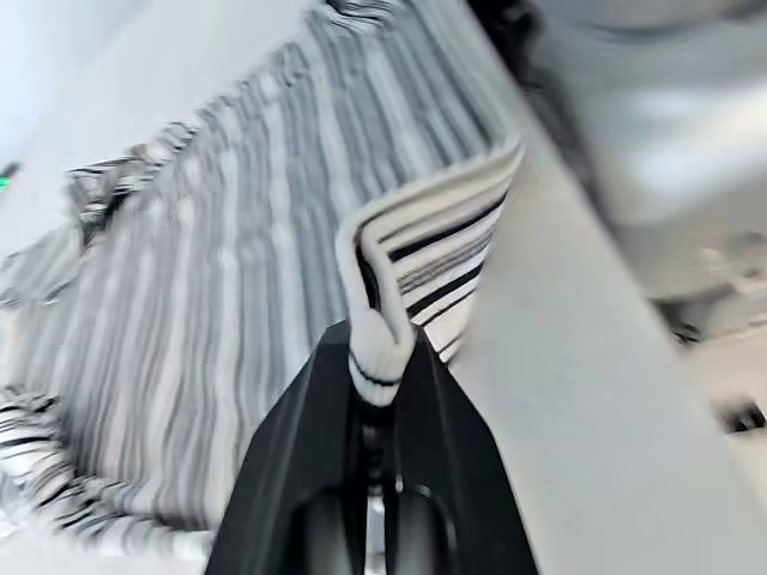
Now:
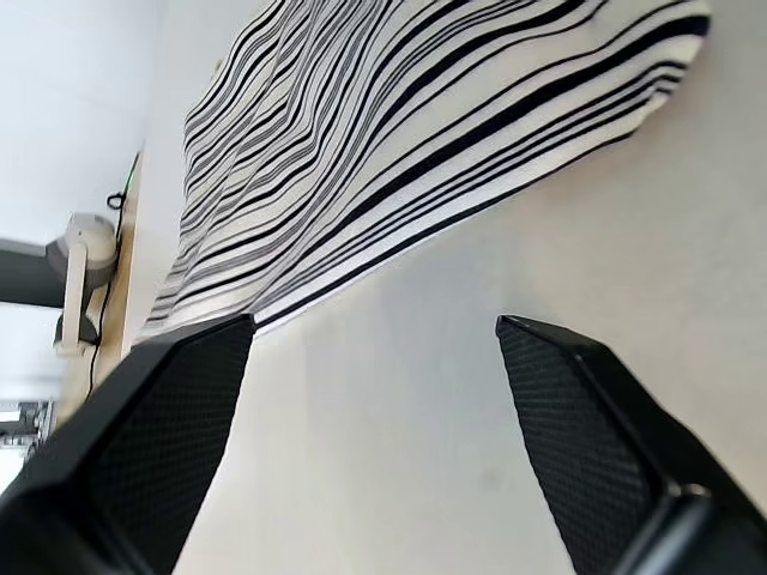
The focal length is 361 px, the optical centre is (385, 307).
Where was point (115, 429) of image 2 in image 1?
on the gripper
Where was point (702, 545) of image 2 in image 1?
on the gripper
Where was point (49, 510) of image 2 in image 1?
on the gripper
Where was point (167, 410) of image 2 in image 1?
on the gripper
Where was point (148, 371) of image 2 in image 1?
on the gripper
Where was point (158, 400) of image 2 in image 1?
on the gripper
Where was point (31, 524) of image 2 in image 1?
on the gripper
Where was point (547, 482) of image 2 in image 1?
on the gripper
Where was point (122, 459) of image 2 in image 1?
on the gripper
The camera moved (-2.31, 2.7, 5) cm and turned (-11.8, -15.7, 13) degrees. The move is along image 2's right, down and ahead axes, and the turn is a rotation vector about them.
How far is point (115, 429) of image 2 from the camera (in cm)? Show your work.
Same point in image 1: it moves with the camera, so can't triangulate
Estimated depth ~ 5.2 cm
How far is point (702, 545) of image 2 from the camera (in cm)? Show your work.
Same point in image 1: it moves with the camera, so can't triangulate
Estimated depth ~ 4.3 cm
